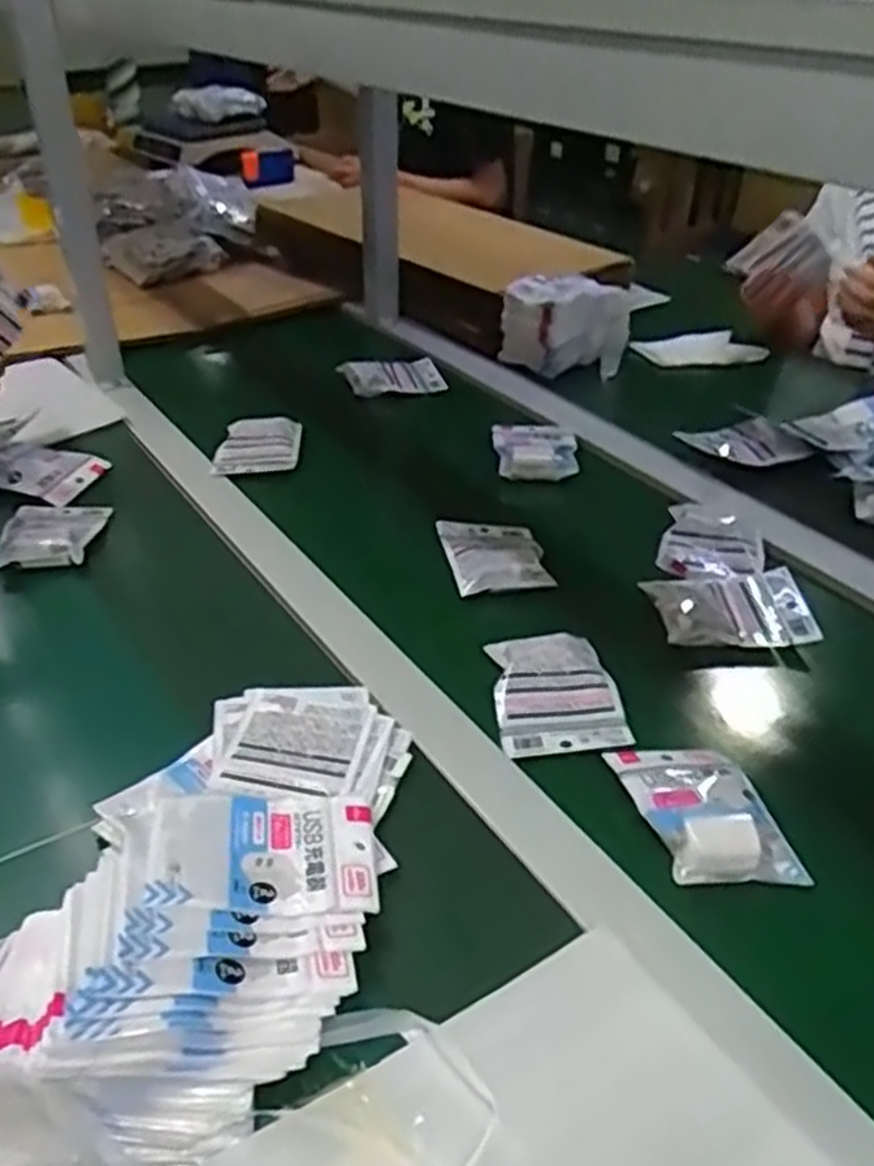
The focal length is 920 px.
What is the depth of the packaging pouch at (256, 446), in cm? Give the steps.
Edge pixels: (215, 450), (302, 444)
Actual span ≈ 10.2 cm
Span in pixels = √((302 − 215)² + (450 − 444)²) = 87 px
Distance from the camera = focal length × actual span ÷ span in pixels = 920 × 10.2 ÷ 87 = 107.9 cm
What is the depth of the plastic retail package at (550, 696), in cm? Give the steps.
Edge pixels: (495, 714), (619, 693)
Actual span ≈ 10.1 cm
Span in pixels = √((619 − 495)² + (714 − 693)²) = 126 px
Distance from the camera = focal length × actual span ÷ span in pixels = 920 × 10.1 ÷ 126 = 73.7 cm
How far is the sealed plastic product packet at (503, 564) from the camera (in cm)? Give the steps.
Edge pixels: (437, 522), (556, 586)
Actual span ≈ 13.3 cm
Span in pixels = √((556 − 437)² + (586 − 522)²) = 135 px
Distance from the camera = focal length × actual span ÷ span in pixels = 920 × 13.3 ÷ 135 = 90.6 cm
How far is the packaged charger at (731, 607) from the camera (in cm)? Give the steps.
Edge pixels: (640, 585), (822, 638)
Actual span ≈ 17.0 cm
Span in pixels = √((822 − 640)² + (638 − 585)²) = 190 px
Distance from the camera = focal length × actual span ÷ span in pixels = 920 × 17.0 ÷ 190 = 82.3 cm
